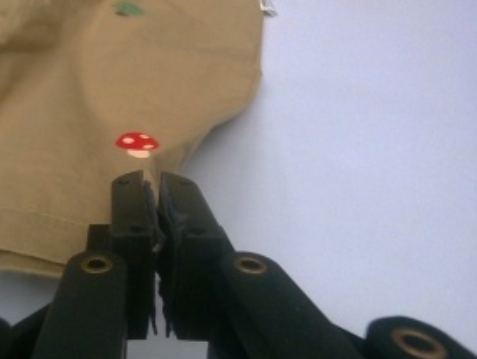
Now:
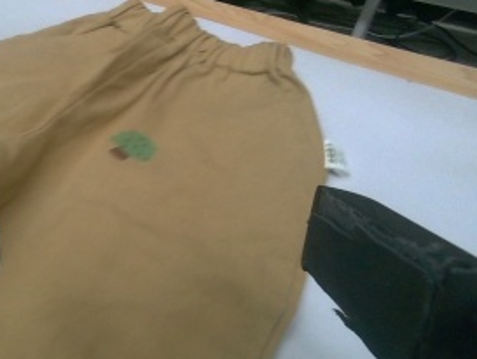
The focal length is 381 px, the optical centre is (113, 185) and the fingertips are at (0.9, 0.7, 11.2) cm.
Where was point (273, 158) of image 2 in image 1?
[227, 7]
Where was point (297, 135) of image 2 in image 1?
out of view
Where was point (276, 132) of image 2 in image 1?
out of view
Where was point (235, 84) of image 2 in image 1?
out of view
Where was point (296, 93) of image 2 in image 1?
out of view
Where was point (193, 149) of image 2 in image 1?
[172, 7]
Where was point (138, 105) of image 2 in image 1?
out of view
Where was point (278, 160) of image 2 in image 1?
[230, 7]
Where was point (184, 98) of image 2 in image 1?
out of view
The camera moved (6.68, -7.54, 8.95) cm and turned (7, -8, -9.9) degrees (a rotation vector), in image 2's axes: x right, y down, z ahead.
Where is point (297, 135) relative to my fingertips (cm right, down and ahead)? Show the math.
Match in image 1: out of view, so can't triangulate
Depth ~ 24.0 cm
Right of the camera = (x - centre x) * depth / focal length = (297 - 113) * 24.0 / 381 = 11.6 cm
Down from the camera = (y - centre y) * depth / focal length = (135 - 185) * 24.0 / 381 = -3.1 cm
Offset = (right, down, depth) - fingertips = (11.6, -3.1, 24.0) - (0.9, 0.7, 11.2) = (10.7, -3.8, 12.8) cm
Would the fingertips close on that exact spot? no
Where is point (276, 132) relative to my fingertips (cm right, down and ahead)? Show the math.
Match in image 1: out of view, so can't triangulate
Depth ~ 24.4 cm
Right of the camera ~ 10.6 cm
Down from the camera ~ -3.4 cm
Offset = (right, down, depth) - fingertips = (10.6, -3.4, 24.4) - (0.9, 0.7, 11.2) = (9.7, -4.1, 13.2) cm
Would the fingertips close on that exact spot? no
